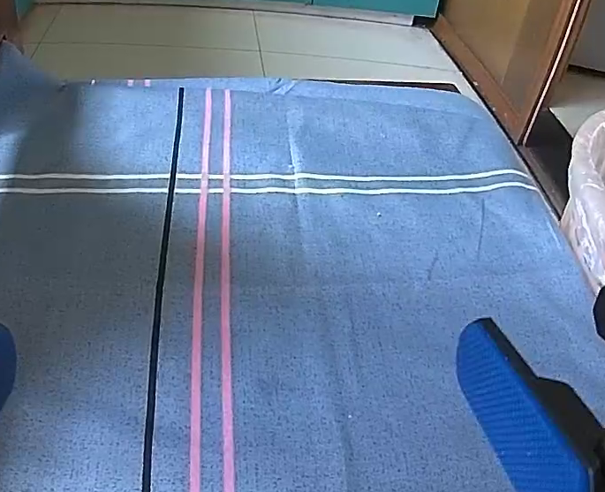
- Camera-to-point at (544, 125) range? Answer in mm. Roughly is fine.
- The point at (544, 125) sits about 1331 millimeters away.
- Which one is deeper in the image, the point at (523, 42) or the point at (64, 329)?
- The point at (523, 42) is deeper.
- what depth is the point at (139, 327) at
Answer in mm. Roughly is fine.
- Depth: 257 millimeters.
- How long would a straight line from the point at (206, 428) to the point at (50, 353) be? Answer in mm. Roughly is fine.
- It comes to 83 millimeters.
- Between the point at (206, 428) and the point at (180, 142), which is further from where the shot was taken?
- That's the point at (180, 142).
- Checking: how far is the point at (139, 327) from the point at (523, 42)? Answer in mm. Roughly is fine.
- It's about 1233 millimeters.
